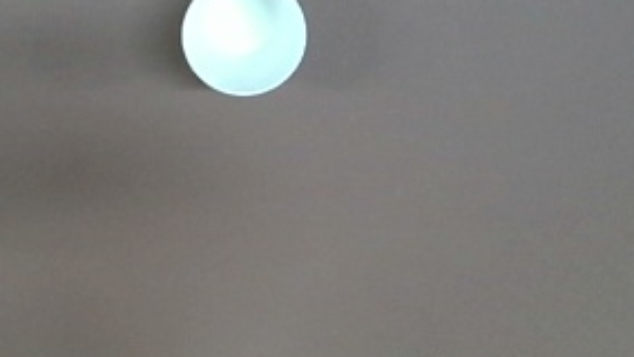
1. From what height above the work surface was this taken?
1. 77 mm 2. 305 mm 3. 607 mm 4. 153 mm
3. 607 mm
